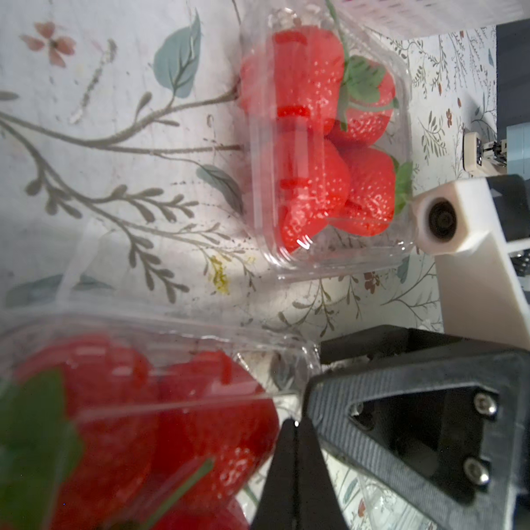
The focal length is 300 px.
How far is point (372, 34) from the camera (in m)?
0.198
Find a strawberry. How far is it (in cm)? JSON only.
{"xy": [302, 52], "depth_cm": 10.1}
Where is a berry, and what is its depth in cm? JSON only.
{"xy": [364, 217], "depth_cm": 13.3}
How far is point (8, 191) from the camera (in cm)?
7.6
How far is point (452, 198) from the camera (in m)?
0.125
